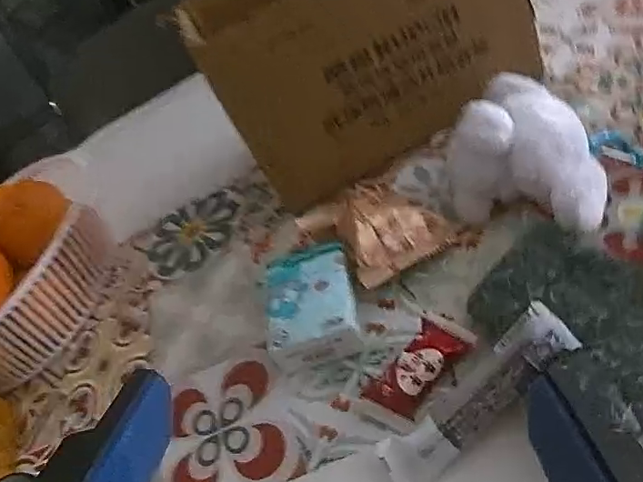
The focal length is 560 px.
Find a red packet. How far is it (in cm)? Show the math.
Location: (391, 397)
Edge pixels: (375, 420), (451, 322)
Apparent span = √((451 - 375)² + (420 - 322)²) = 124 px
Physical span ≈ 6.6 cm
Depth = focal length · physical span / apparent span = 560 · 6.6 / 124 = 29.8 cm
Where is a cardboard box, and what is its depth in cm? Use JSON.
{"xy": [346, 48], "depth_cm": 35.3}
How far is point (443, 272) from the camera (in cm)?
33.5
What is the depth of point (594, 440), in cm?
8.5
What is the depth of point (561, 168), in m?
0.30
